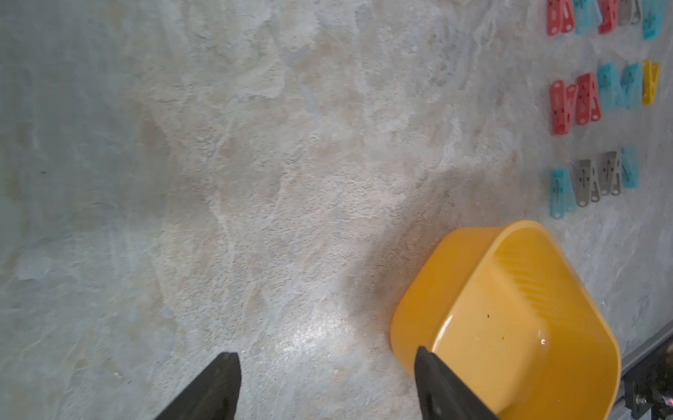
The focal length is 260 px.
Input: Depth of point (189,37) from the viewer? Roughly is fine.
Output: 17 cm
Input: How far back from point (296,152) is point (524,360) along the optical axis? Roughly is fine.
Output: 10 cm
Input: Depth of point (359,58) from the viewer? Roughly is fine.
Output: 21 cm
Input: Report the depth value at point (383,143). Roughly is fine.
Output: 22 cm
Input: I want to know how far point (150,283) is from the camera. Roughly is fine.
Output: 16 cm
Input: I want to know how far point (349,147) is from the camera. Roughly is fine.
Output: 21 cm
